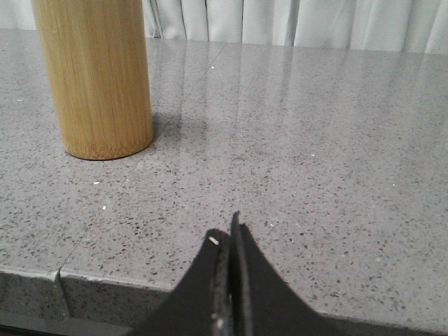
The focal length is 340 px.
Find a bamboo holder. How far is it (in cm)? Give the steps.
Location: (94, 78)
Edge pixels: (49, 81), (147, 72)
Apparent size = √((147 − 49)² + (81 − 72)²) = 98 px
True size ≈ 7.6 cm
Depth = focal length × true size / apparent size = 340 × 7.6 / 98 = 26.4 cm
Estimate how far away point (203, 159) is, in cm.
30.1
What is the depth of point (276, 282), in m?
0.080
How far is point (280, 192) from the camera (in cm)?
26.0
